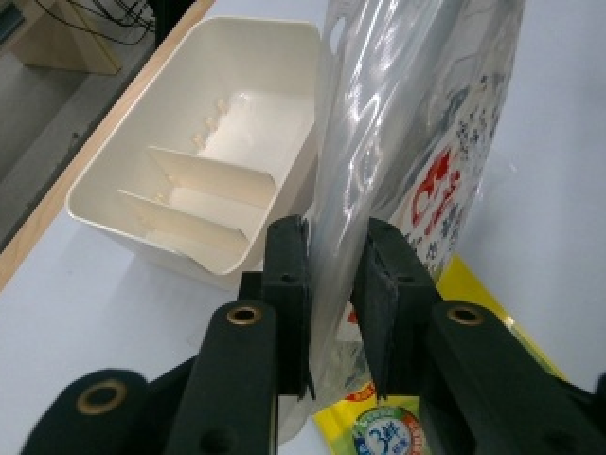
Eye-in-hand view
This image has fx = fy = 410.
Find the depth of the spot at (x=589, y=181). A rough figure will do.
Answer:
33 cm
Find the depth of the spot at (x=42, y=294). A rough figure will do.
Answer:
38 cm
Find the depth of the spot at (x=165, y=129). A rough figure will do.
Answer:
38 cm
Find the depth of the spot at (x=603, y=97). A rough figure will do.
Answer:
36 cm
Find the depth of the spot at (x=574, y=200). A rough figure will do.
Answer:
32 cm
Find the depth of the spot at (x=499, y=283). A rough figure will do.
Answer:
30 cm
